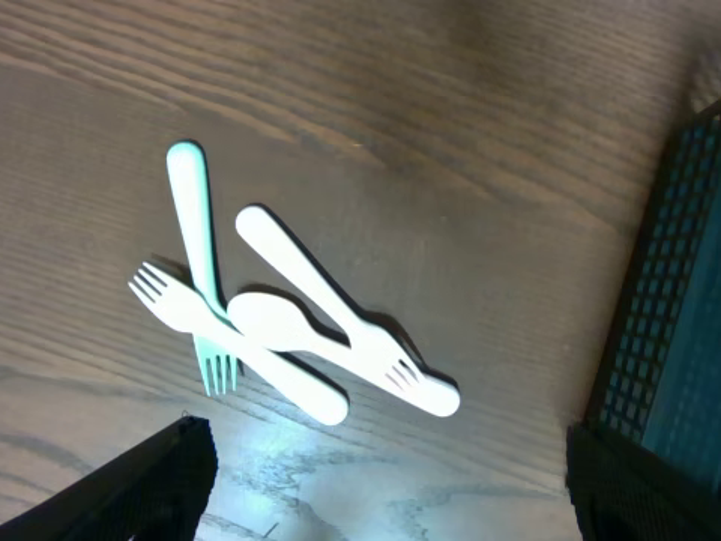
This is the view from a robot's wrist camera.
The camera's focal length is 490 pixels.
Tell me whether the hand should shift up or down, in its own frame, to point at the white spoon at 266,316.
down
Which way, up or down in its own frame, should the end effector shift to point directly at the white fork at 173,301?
down
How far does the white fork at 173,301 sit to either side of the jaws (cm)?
left 13.0 cm
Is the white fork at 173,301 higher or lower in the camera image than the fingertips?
higher
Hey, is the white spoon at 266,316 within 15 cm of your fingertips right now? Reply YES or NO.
NO
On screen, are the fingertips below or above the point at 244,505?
above
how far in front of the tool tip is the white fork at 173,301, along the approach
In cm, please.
about 19.0 cm
